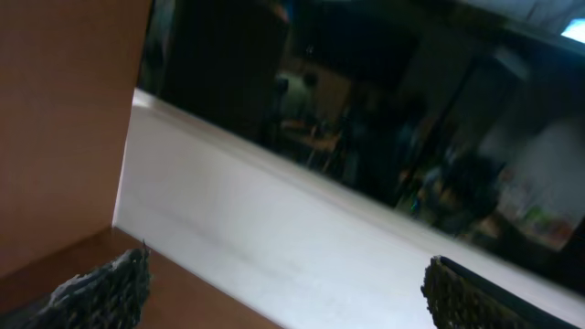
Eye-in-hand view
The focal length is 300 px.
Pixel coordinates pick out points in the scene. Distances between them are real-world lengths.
Euclidean pixel (x=382, y=230)–pixel (x=134, y=246) = 65 cm
Euclidean pixel (x=427, y=234)–pixel (x=558, y=248) = 34 cm
Euclidean pixel (x=382, y=43)–pixel (x=180, y=258) = 76 cm
distance from camera to pixel (x=427, y=234) = 62 cm
less depth (pixel (x=78, y=83) vs pixel (x=180, y=258)) = Pixel (x=78, y=83)
nearer the camera, pixel (x=134, y=246) or pixel (x=558, y=248) = Pixel (x=558, y=248)
distance camera to pixel (x=382, y=43) = 71 cm
